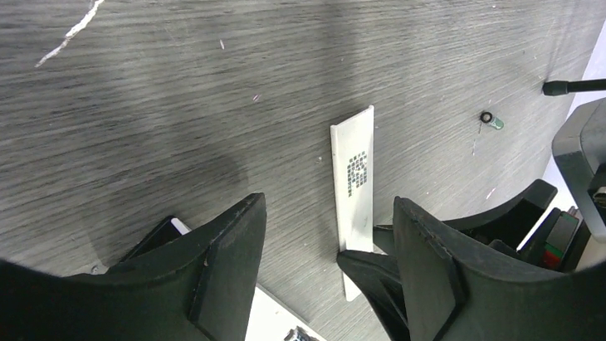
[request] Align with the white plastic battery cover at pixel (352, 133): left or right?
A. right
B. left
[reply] A.
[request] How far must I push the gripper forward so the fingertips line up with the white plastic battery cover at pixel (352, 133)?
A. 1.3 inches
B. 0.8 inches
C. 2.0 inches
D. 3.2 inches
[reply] C.
